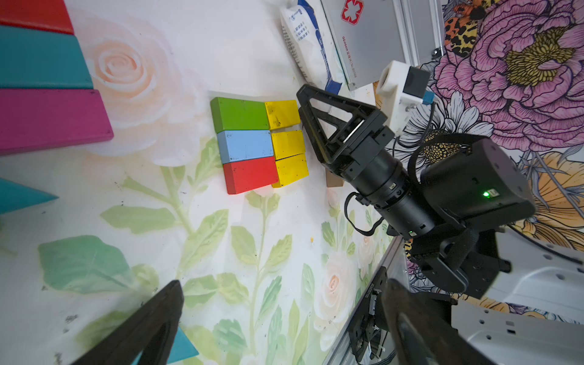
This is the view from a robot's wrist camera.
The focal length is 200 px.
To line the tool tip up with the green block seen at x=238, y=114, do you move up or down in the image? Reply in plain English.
Up, in the image.

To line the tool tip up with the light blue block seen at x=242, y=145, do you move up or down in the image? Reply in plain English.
Up, in the image.

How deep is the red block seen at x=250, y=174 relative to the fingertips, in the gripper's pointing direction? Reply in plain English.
12.9 centimetres or so.

